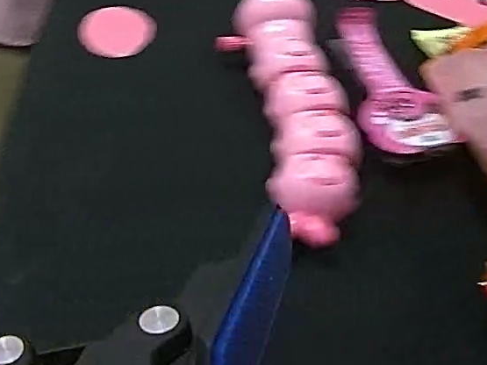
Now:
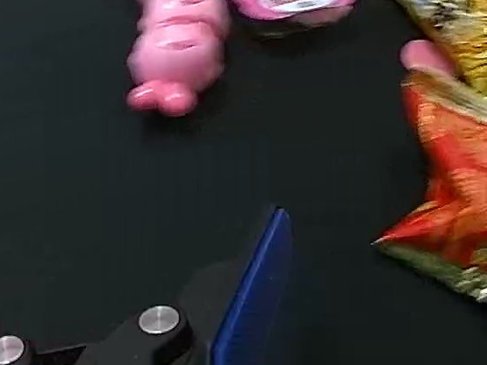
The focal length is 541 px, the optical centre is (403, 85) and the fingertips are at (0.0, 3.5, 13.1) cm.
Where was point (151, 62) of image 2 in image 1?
[293, 193]
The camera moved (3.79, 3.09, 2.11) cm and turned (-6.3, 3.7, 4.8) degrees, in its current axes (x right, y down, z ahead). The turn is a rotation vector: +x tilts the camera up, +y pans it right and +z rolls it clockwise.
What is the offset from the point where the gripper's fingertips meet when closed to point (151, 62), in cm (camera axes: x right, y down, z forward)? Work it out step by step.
In image 1: (293, 193)
Lens distortion: too large to triangulate
Depth ≈ 17.3 cm
Right of the camera ≈ -8.7 cm
Down from the camera ≈ -0.8 cm
Offset = (right, down, depth) - fingertips = (-8.7, -0.8, 17.3) - (0.0, 3.5, 13.1) = (-8.7, -4.3, 4.2) cm
Between the fingers? no
